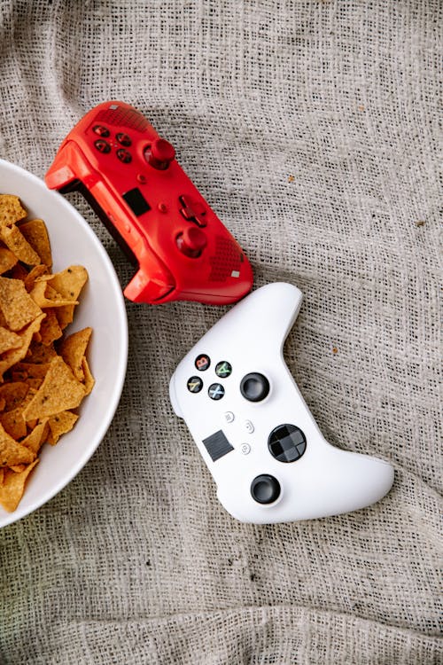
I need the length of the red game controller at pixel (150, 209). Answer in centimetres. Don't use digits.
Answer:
Fourteen centimetres
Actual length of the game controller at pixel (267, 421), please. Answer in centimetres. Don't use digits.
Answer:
Fourteen centimetres
